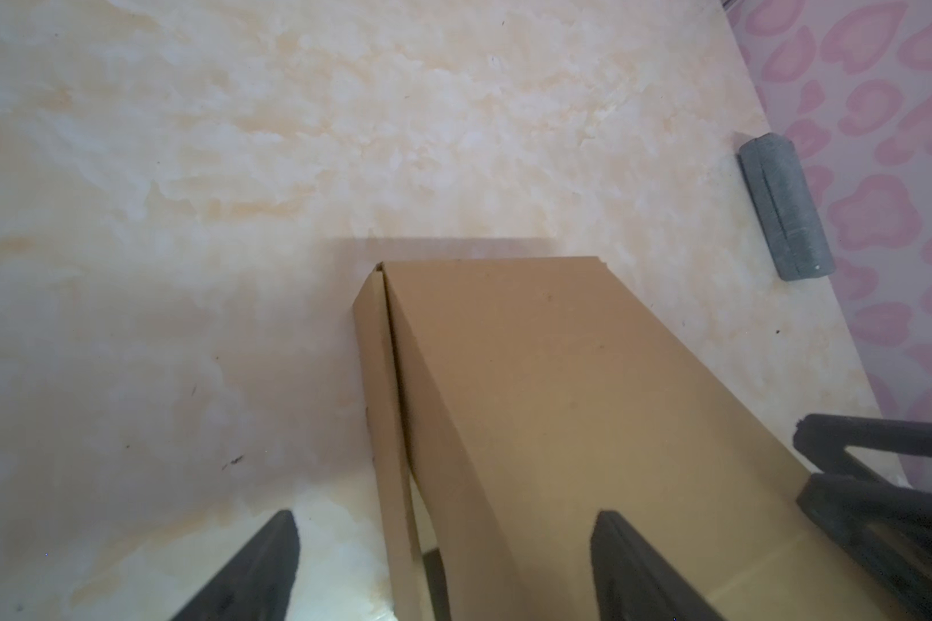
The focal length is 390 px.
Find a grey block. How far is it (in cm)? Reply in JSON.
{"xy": [769, 162], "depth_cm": 43.6}
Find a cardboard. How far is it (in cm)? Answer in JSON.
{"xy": [563, 412], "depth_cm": 14.9}
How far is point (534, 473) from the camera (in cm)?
12.9
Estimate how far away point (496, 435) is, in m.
0.136
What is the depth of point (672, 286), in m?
0.349
